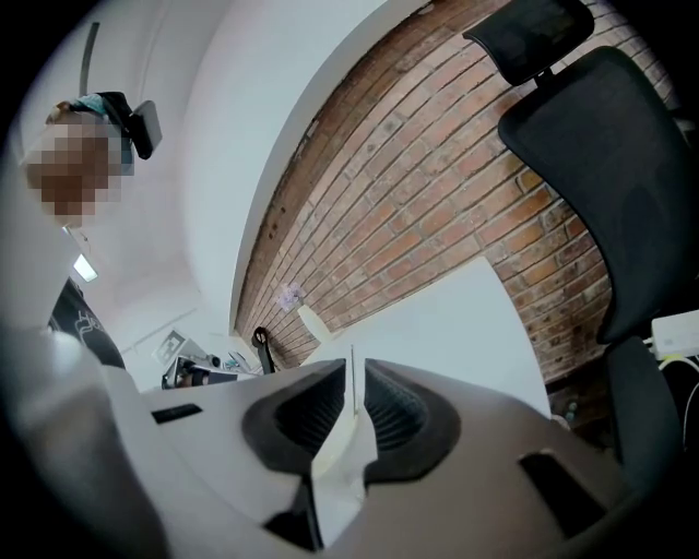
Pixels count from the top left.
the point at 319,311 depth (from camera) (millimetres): 883
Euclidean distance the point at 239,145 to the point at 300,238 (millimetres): 511
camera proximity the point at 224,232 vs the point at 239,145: point at 239,145
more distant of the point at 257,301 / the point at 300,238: point at 257,301
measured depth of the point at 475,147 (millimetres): 295
